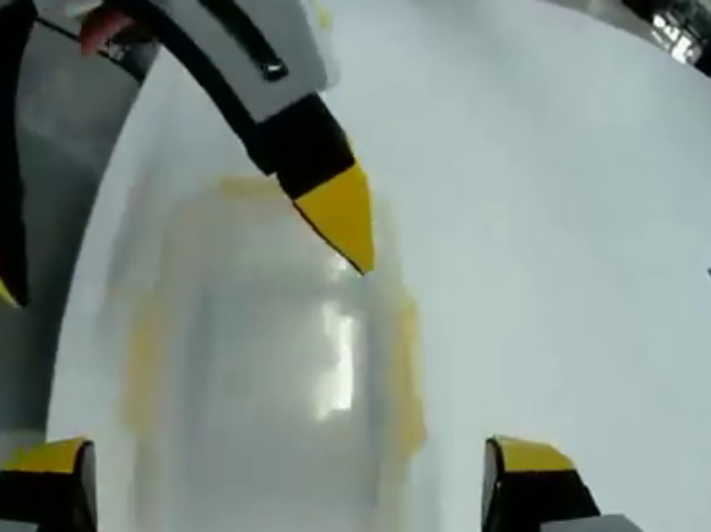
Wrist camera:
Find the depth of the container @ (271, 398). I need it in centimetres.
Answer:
20.2 centimetres.
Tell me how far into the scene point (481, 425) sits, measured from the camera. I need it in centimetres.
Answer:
20.3 centimetres.
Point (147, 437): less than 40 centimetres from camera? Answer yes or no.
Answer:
Yes.
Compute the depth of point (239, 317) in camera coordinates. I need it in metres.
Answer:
0.221 metres.
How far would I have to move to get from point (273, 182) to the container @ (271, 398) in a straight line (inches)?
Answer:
6.0 inches.
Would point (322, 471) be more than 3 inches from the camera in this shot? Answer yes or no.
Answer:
Yes.
